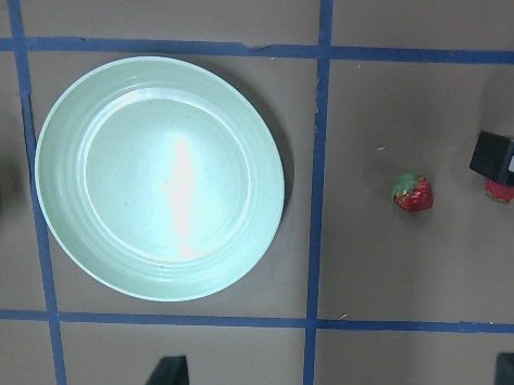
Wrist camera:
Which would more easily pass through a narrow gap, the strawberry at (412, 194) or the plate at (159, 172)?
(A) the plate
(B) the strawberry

(B)

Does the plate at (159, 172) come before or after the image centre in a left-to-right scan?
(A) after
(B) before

(B)

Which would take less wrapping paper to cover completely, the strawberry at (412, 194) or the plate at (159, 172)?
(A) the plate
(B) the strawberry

(B)

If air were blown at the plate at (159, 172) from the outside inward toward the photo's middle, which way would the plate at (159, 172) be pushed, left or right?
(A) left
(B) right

(B)

